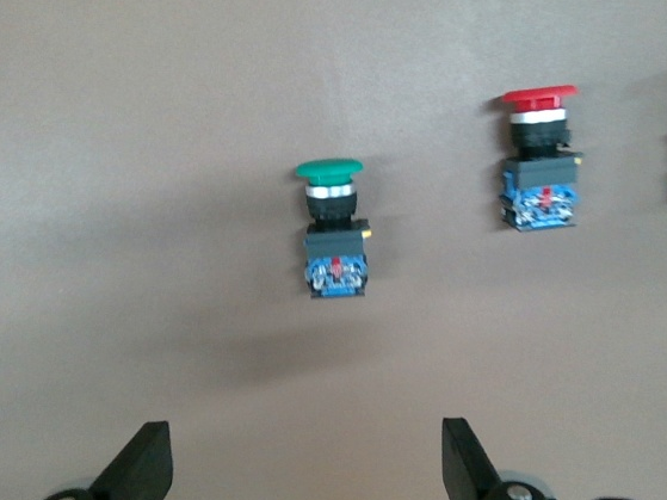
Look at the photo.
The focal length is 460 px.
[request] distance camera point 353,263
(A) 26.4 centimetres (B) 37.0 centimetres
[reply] A
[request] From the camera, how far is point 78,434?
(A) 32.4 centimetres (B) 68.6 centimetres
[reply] A
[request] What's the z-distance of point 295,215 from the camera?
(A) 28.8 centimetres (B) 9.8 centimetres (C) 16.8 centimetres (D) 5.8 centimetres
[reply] A
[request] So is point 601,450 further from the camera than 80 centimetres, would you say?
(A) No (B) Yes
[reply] A
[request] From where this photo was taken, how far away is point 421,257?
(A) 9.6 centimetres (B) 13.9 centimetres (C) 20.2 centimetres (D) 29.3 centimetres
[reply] D
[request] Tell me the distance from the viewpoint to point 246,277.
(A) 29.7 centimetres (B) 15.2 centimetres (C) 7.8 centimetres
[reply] A
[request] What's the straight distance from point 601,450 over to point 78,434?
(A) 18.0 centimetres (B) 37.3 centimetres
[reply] B
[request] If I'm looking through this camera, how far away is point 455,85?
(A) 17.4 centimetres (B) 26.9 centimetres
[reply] B
